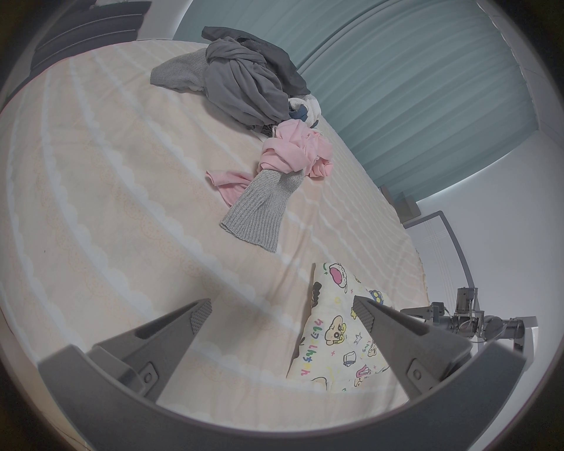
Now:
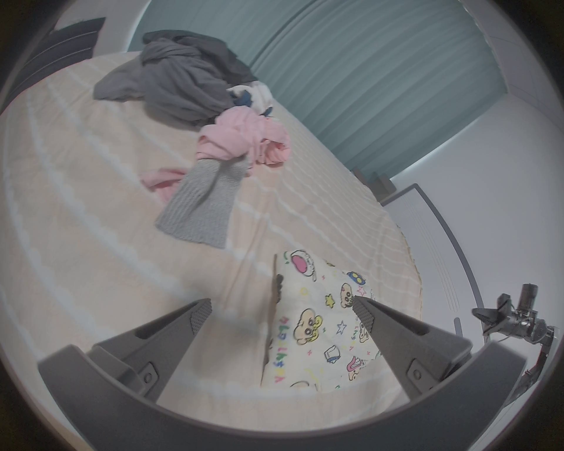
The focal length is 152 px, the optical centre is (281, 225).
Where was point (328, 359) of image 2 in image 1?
[344, 362]
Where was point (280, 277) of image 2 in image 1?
[318, 284]
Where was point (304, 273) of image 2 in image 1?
[339, 284]
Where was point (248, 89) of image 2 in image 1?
[304, 104]
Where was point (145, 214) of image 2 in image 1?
[210, 211]
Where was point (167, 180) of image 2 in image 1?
[232, 182]
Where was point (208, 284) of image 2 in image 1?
[260, 282]
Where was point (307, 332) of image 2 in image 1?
[335, 335]
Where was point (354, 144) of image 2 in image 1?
[386, 162]
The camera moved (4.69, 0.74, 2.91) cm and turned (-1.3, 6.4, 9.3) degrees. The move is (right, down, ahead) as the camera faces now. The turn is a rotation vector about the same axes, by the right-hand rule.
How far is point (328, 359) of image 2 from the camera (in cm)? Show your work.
In image 1: (344, 362)
Lens distortion: too large to triangulate
Depth ≈ 16.2 cm
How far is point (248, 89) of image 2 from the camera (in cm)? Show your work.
In image 1: (304, 104)
Lens distortion: too large to triangulate
Depth ≈ 25.3 cm
